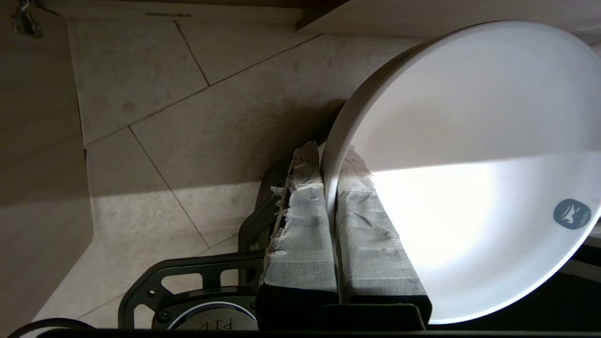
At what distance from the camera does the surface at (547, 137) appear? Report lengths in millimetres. Roughly 165 mm from the viewpoint.
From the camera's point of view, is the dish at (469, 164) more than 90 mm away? yes
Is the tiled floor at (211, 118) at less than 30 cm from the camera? no
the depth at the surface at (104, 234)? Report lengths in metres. Roughly 0.683 m.
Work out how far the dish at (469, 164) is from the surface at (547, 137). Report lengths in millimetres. I get 41 mm.
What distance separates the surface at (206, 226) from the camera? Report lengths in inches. I'd estimate 29.1 in.
